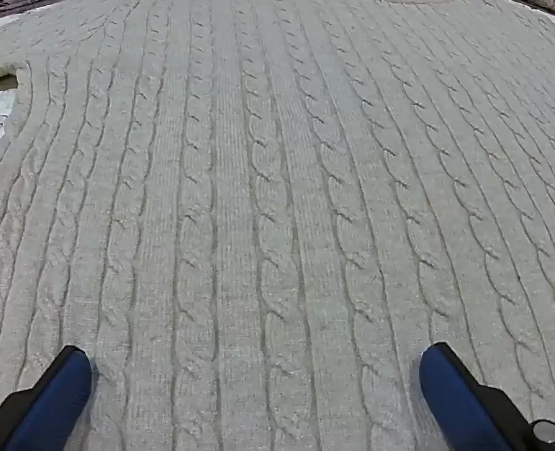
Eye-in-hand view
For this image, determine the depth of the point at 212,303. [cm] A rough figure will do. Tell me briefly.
Approximately 12 centimeters.
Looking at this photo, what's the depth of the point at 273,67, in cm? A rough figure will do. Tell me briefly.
Somewhere near 20 centimeters.
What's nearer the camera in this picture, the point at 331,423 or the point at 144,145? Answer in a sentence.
The point at 331,423 is closest.
